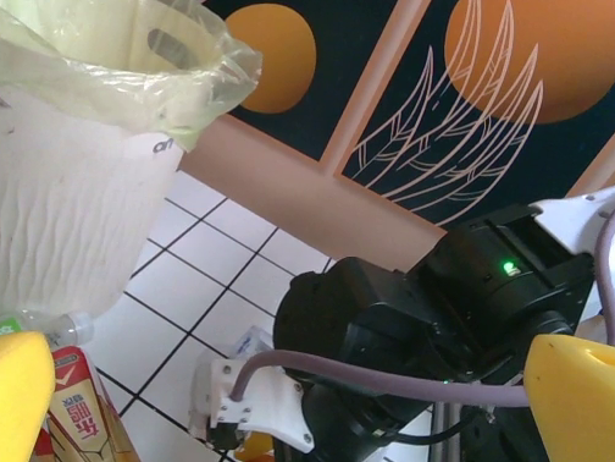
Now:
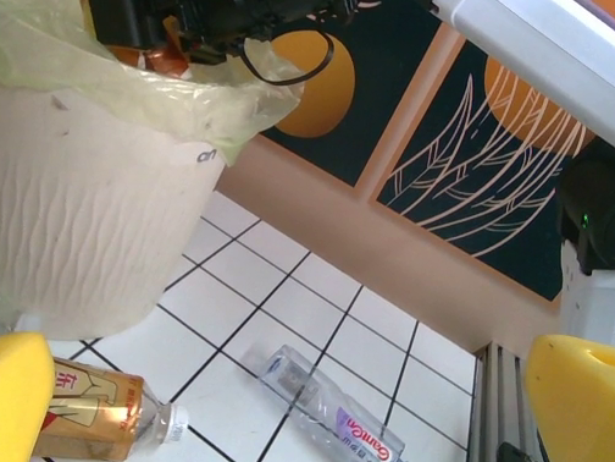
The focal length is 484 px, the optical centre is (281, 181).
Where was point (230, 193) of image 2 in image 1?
[194, 172]
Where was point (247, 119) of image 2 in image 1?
[202, 106]
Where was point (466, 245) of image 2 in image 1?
[430, 214]
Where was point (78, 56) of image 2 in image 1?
[17, 52]
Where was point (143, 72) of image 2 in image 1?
[88, 66]
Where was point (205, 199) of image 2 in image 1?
[165, 187]
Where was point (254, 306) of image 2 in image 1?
[223, 286]
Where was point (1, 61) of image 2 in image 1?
out of view
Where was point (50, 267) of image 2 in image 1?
[7, 265]
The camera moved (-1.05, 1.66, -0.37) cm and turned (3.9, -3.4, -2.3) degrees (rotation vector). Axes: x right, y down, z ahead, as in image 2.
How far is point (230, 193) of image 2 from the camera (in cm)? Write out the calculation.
Match in image 1: (194, 172)
Lens distortion: small
Without the rotation = (194, 172) rotated by (-3.9, 3.4, 2.3) degrees = (223, 202)
Parallax in y = 202 - 193 = 9 px, too small to triangulate
Depth ≈ 90.5 cm
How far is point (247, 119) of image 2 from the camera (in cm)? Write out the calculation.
Match in image 1: (202, 106)
Lens distortion: small
Without the rotation = (202, 106) rotated by (-3.9, 3.4, 2.3) degrees = (234, 137)
Parallax in y = 137 - 119 = 18 px
Pixels from centre = 137 - 181 = -44 px
Depth = (focal length × move down - pixels from centre × move ahead) / parallax = (484 × 1.66 - (-44) × (-0.37)) / 18 = (803.44 - 16.28) / 18 = 787.16 / 18 = 43.7 cm
